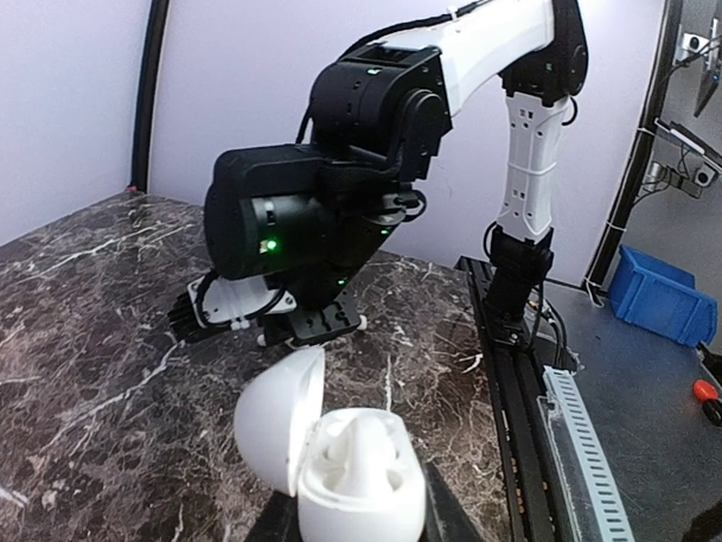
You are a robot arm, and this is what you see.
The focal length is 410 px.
- depth at the spot at x=197, y=306: 27.5 centimetres.
- the spot at x=489, y=499 depth (from camera): 28.8 centimetres.
- the spot at x=197, y=306 to the spot at x=1, y=326 dist: 27.0 centimetres.
- greater camera distance (the spot at x=129, y=131, the spot at x=222, y=386): The spot at x=129, y=131.
- the spot at x=266, y=529 depth: 6.4 centimetres.
- the spot at x=1, y=326 distance from lens: 31.2 centimetres.
- measured depth of the spot at x=161, y=30: 68.8 centimetres.
- the spot at x=222, y=386 to the spot at x=489, y=499 straight line: 25.4 centimetres.
